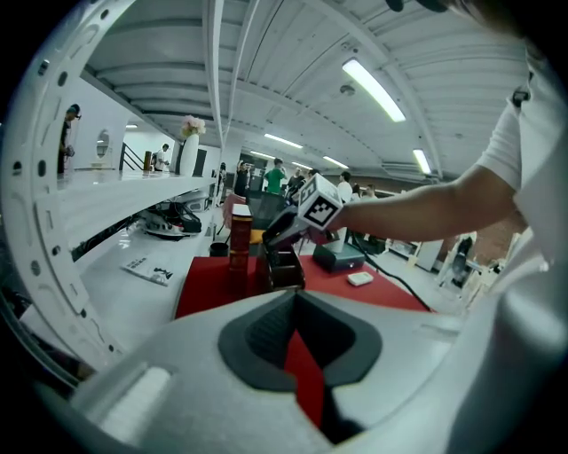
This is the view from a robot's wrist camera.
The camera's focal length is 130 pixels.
Need the camera-distance difference: the spot at (371,171) minus the spot at (185,262).
3.88 meters
I'd like the distance from the camera to the spot at (386,162).
3.62 meters
Range to the spot at (359,123)?
2.30 meters
What's the depth of the spot at (241,274) in this frame?
0.31 meters
How far is the spot at (245,289) to the spot at (386,162)?
5.14 meters
Looking at this photo, what's the depth of the spot at (332,138)?
3.36 meters
